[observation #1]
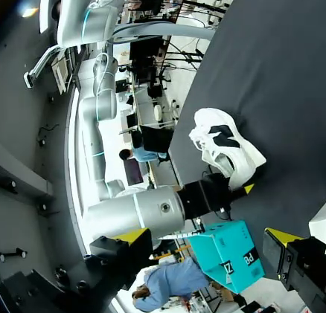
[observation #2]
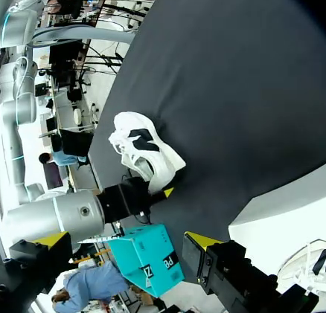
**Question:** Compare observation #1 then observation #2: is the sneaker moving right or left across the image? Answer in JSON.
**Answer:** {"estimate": "left"}

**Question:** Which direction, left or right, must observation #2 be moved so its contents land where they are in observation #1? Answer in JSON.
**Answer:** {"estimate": "right"}

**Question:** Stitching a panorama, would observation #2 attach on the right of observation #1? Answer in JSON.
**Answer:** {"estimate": "yes"}

